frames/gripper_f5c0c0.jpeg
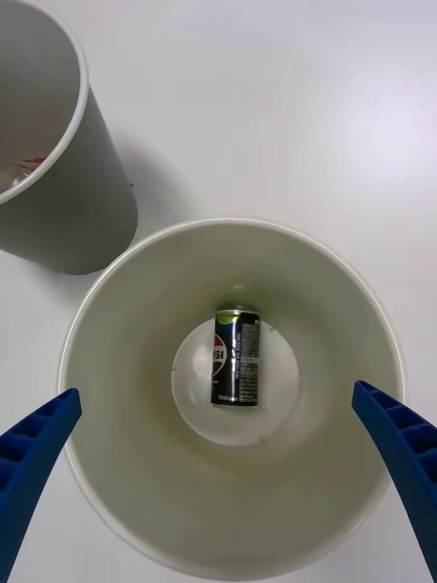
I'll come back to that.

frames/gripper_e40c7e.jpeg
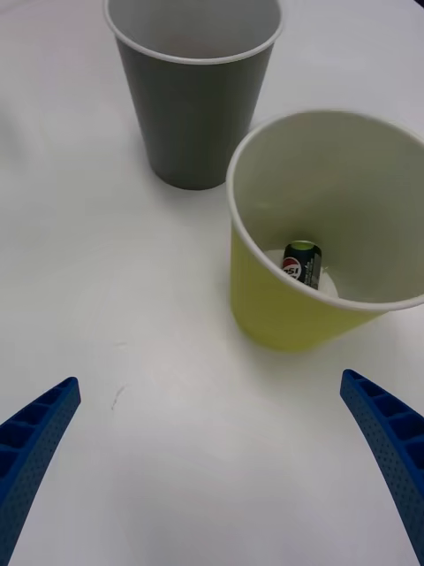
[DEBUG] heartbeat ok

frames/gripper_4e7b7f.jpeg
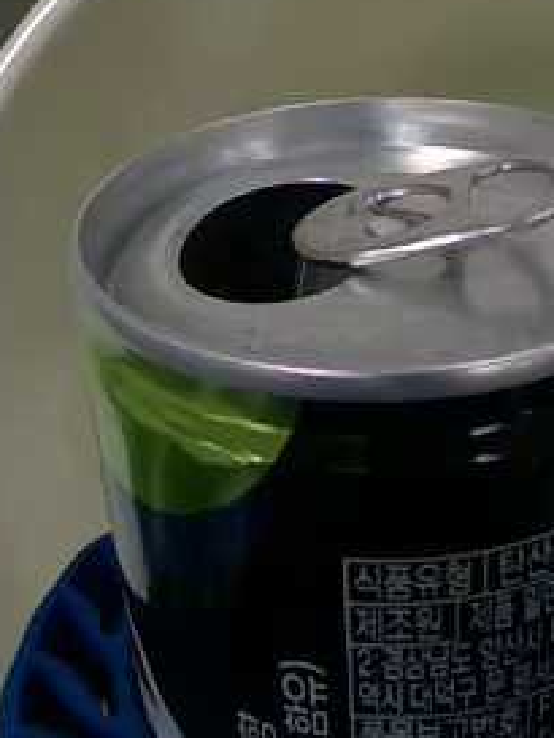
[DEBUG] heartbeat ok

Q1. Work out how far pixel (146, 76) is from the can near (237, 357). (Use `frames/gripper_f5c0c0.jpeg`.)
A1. Around 44.0 cm.

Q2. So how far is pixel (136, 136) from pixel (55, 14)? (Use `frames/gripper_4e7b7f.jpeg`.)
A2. Roughly 4.5 cm in a straight line.

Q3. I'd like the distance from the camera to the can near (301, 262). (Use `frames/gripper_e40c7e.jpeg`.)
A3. The camera is 44.3 cm from the can near (301, 262).

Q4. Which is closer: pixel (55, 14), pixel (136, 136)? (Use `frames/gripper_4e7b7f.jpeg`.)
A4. pixel (55, 14)

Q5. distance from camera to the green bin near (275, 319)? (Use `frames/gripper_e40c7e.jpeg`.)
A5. Somewhere near 34.6 cm.

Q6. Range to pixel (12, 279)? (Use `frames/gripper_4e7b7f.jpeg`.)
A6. 21.6 cm, roughly.

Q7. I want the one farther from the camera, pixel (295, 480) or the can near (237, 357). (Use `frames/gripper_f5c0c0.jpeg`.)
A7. The more distant is the can near (237, 357).

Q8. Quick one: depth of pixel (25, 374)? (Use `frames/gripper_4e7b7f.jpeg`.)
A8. 22.3 cm from the camera.

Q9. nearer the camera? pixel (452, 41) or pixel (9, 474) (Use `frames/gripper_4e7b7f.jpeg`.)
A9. I'd say pixel (9, 474).

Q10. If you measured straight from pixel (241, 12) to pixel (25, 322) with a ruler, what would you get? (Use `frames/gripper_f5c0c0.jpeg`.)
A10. Close to 55.5 cm.

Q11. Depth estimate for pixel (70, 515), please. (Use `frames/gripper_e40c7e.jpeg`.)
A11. Somewhere near 36.9 cm.

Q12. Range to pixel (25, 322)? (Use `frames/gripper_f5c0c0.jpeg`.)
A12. Roughly 46.0 cm.

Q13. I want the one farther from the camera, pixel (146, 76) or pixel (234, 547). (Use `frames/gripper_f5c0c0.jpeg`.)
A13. Pixel (146, 76) is farther.

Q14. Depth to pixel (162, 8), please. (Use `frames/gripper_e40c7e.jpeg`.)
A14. Maybe 44.1 cm.

